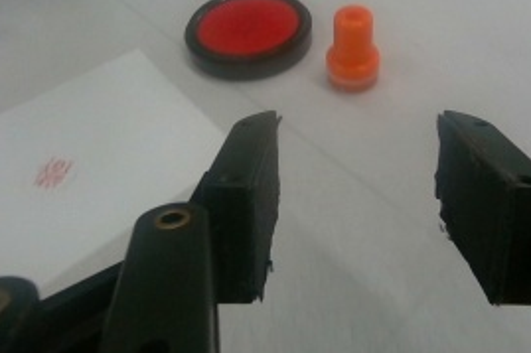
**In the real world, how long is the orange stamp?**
4.1 centimetres

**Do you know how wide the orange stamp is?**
2.2 centimetres

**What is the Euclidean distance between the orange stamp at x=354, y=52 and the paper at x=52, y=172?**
14.6 centimetres

